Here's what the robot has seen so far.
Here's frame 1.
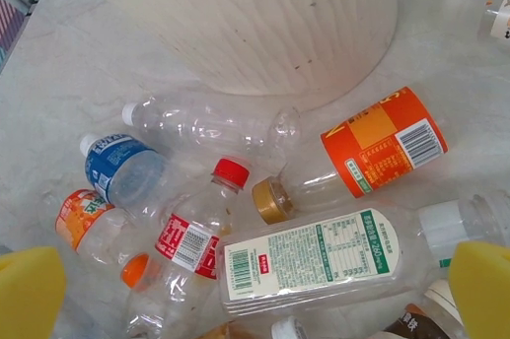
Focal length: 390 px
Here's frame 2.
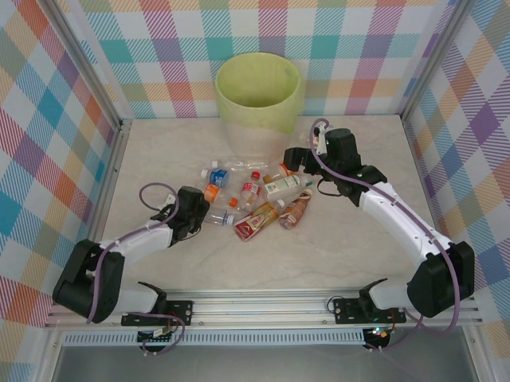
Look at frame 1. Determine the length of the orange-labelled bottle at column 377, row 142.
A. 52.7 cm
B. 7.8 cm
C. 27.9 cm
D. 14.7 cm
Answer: D.
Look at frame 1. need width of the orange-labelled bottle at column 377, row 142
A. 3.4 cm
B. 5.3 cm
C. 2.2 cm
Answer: B.
